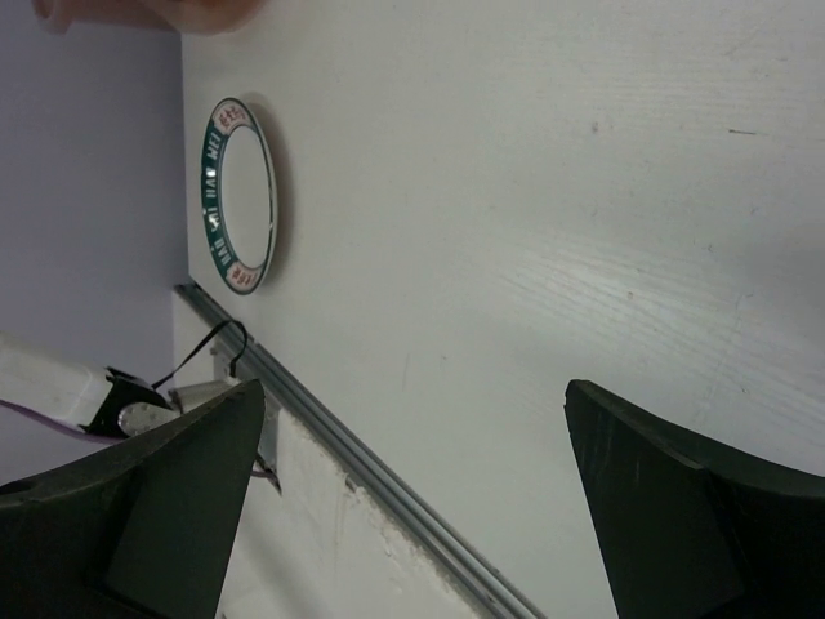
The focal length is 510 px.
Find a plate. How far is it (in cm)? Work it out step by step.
Pixel: (239, 199)
Edge pixels: (239, 99), (239, 293)
Span in the image = 293 - 99 = 194 px
True span ≈ 19.4 cm
Depth = focal length · true span / span in the image = 510 · 19.4 / 194 = 51.0 cm
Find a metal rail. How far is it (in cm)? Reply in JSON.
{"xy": [468, 568], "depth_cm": 33.9}
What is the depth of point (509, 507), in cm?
30.1
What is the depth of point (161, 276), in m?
0.782
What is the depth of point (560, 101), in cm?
24.1
